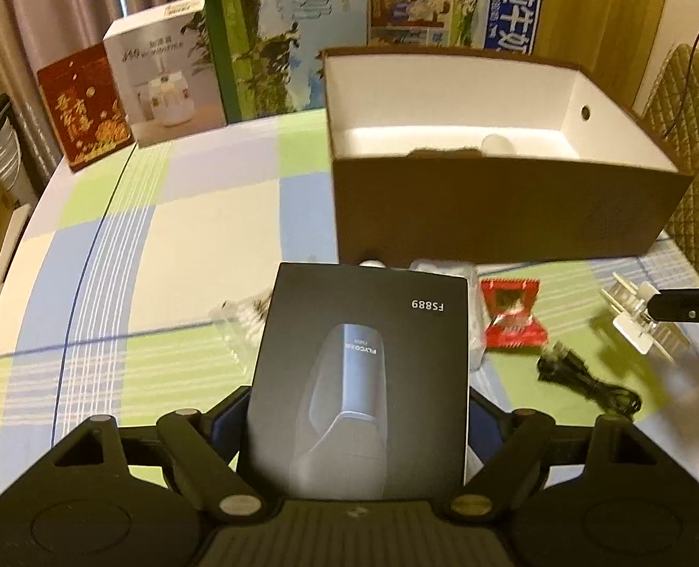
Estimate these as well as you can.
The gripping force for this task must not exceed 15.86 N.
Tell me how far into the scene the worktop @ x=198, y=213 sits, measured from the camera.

39.6 centimeters

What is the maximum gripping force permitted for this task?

15.86 N

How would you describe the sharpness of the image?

The image is somewhat soft and grainy, although the main objects remain recognisable.

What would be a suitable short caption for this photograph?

Gripper at a black product box

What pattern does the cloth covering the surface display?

It displays a plaid pattern of blue, green, and pale blocks with thin stripes.

